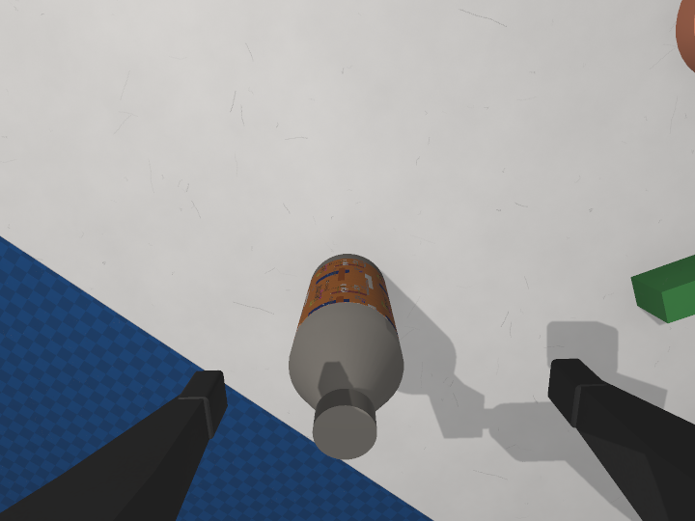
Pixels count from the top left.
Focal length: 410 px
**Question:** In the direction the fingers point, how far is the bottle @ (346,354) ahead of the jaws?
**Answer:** about 75 millimetres

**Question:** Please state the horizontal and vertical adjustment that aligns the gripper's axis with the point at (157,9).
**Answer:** left by 155 millimetres, up by 174 millimetres

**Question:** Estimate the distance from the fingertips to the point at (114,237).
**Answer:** about 314 millimetres

